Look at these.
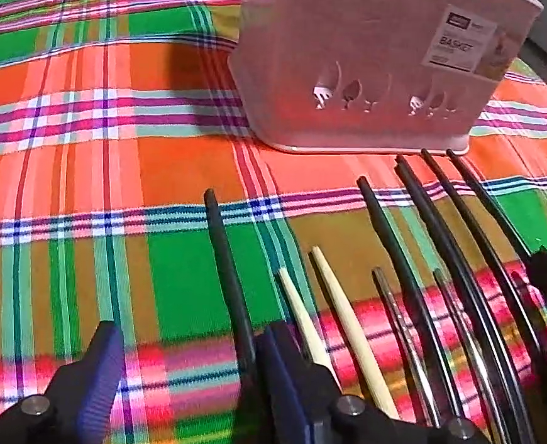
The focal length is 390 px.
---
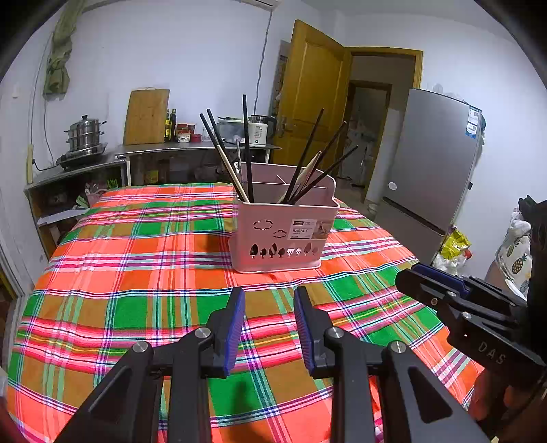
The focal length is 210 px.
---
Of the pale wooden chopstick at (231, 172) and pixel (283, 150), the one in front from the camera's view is the pale wooden chopstick at (231, 172).
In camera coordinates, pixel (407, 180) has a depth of 104.2 centimeters.
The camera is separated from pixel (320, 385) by 17.2 centimeters.
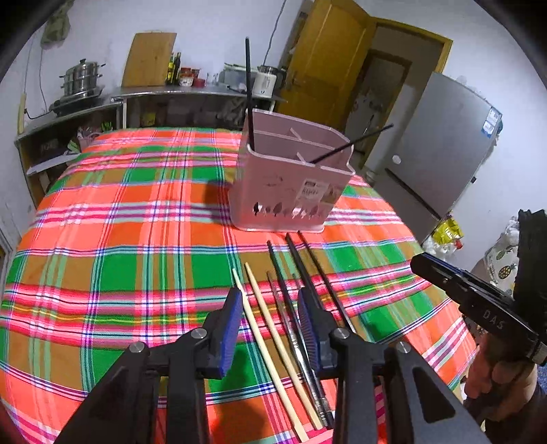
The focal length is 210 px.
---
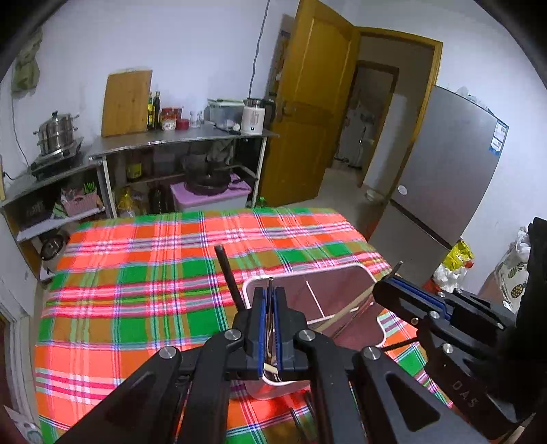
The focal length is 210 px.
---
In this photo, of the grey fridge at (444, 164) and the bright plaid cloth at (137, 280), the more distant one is the grey fridge.
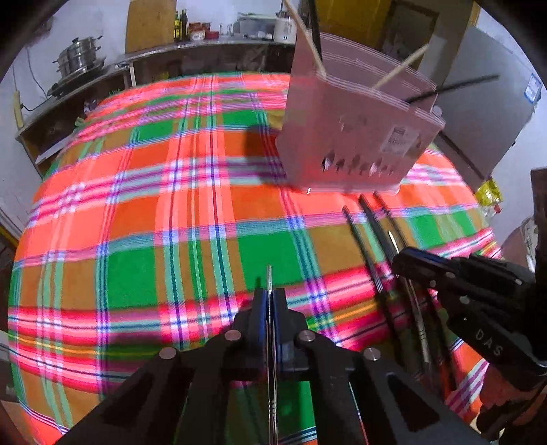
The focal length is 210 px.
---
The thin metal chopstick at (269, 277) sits 14.2 centimeters from the camera.
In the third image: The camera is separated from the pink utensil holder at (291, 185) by 25.0 centimeters.
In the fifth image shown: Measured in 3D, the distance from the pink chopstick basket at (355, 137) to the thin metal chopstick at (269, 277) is 13.2 centimeters.
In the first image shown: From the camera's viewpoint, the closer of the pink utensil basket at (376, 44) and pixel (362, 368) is pixel (362, 368).
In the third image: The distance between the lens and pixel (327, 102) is 163.7 centimeters.
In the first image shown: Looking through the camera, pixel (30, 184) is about 13.8 centimeters away.
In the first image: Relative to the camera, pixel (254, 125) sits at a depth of 19.2 centimeters.
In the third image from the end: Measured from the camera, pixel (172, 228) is 24.5 centimeters away.
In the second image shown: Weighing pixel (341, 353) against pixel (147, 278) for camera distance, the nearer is pixel (341, 353).
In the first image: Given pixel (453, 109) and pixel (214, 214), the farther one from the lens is pixel (453, 109).
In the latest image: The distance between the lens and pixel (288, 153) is 19.7 centimeters.
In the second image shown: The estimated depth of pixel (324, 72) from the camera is 146.0 centimeters.
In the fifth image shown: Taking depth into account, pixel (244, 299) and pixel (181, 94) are 34.4 centimeters apart.
